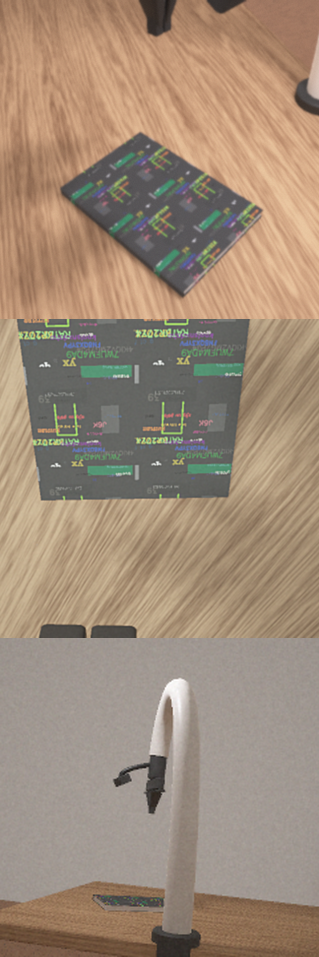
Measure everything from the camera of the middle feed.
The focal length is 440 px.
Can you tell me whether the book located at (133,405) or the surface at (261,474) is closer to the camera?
the book located at (133,405)
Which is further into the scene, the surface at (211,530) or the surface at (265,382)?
the surface at (211,530)
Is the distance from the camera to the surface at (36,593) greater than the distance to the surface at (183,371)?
yes
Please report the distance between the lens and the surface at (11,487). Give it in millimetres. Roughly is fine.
about 368 mm
